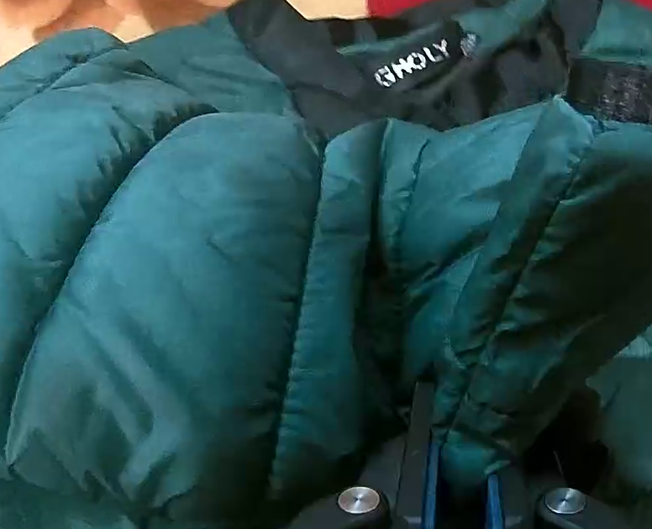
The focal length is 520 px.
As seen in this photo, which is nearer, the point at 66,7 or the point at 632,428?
the point at 632,428

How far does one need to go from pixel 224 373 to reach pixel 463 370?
4.7cm

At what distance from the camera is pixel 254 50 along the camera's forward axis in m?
0.227

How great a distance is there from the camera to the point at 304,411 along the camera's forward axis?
0.106 m

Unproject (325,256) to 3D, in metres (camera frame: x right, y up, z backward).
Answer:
(0.000, 0.002, -0.111)

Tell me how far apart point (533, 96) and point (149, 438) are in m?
0.201

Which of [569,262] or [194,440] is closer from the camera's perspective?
[569,262]

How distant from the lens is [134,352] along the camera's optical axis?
0.099 m

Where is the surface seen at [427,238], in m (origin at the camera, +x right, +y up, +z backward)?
(0.021, 0.005, -0.107)

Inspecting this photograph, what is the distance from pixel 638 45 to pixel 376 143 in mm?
171

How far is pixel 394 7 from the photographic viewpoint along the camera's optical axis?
244 mm

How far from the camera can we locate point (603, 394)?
13.8 cm

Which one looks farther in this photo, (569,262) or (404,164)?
(404,164)

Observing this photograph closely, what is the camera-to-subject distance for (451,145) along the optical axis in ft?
0.405

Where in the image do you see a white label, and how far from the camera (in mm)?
(414, 64), 214 mm

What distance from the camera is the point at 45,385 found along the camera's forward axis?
0.305 ft

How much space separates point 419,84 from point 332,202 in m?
0.116

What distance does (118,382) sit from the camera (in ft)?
0.317
